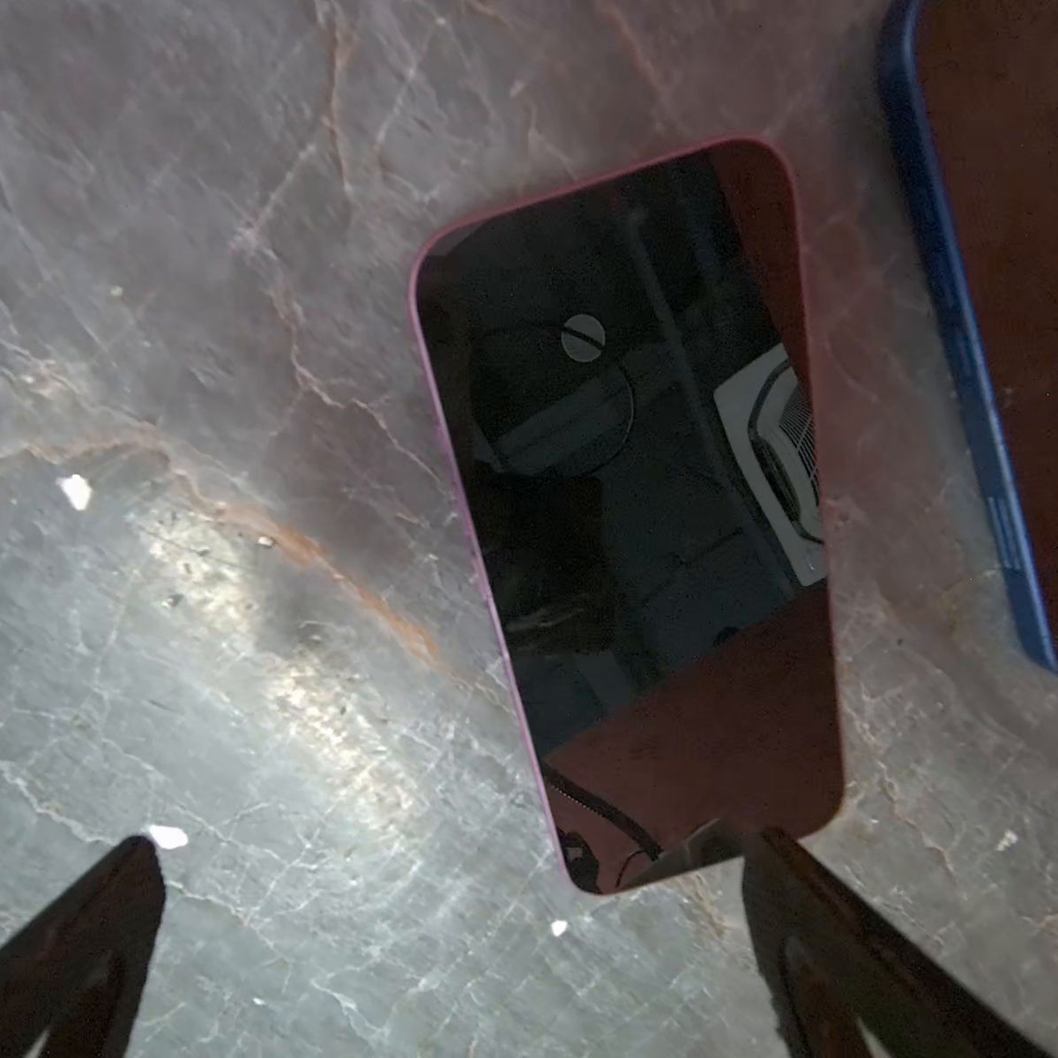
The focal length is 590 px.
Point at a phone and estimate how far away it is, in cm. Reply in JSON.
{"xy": [609, 306], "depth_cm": 10.9}
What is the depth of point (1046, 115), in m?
0.104
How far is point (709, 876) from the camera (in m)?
0.157
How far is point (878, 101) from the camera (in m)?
0.111
